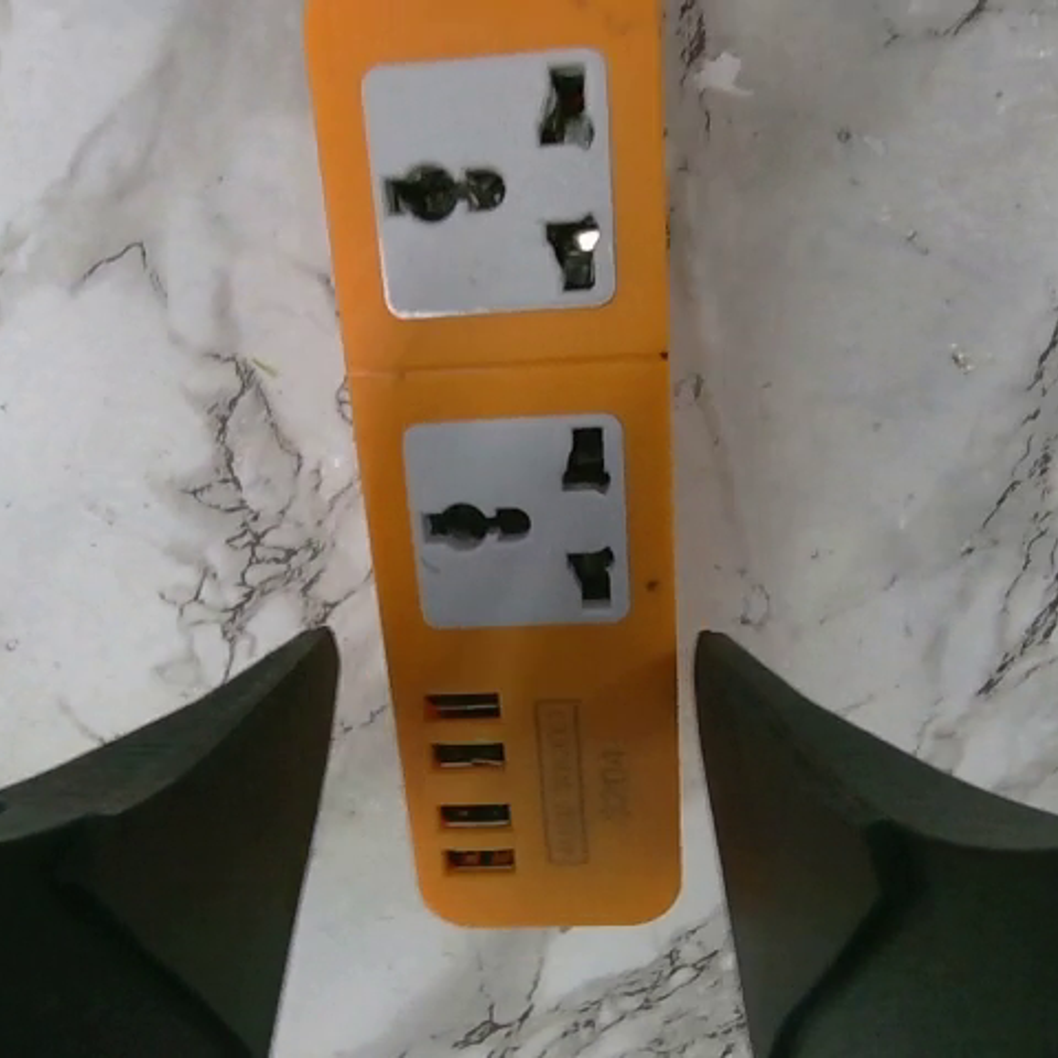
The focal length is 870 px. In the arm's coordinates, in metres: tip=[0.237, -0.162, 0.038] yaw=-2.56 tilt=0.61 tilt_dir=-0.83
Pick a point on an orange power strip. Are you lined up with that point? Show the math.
Orange power strip: pixel (490, 131)
Spot straight below the gripper: (514, 649)
Offset right in the image ≈ -0.001 m
Offset up in the image ≈ 0.081 m
Image right, in the arm's axes = (cos(yaw), sin(yaw)) = (cos(-2.56), sin(-2.56)) = (-0.836, -0.549)
Image up, in the arm's axes = (-sin(yaw), cos(yaw)) = (0.549, -0.836)
Move = offset right × image right + offset up × image up = -0.001 × (-0.836, -0.549) + 0.081 × (0.549, -0.836) = (0.045, -0.067) m
New position = tip + move = (0.237, -0.162) + (0.045, -0.067) = (0.282, -0.229) m
Length of the move = √(0.045² + (-0.067)²) = 0.081 m
Lined up (within 0.02 m)? 0.081 ≥ 0.02, so no
